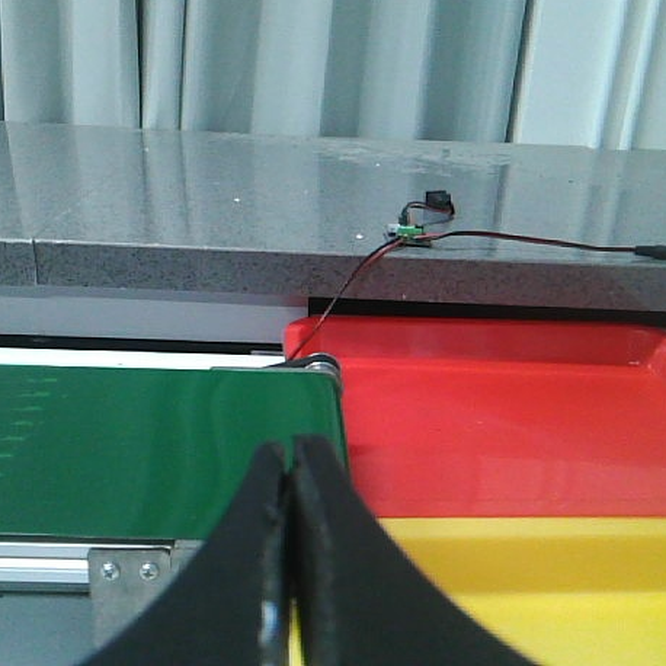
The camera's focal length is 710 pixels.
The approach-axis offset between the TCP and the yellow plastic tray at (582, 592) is 189 mm.
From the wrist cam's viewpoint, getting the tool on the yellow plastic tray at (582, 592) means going down.
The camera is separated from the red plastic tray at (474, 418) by 521 mm.
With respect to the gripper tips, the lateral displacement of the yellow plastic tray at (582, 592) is 143 mm right.
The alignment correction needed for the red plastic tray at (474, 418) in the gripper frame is 132 mm right and 192 mm down.
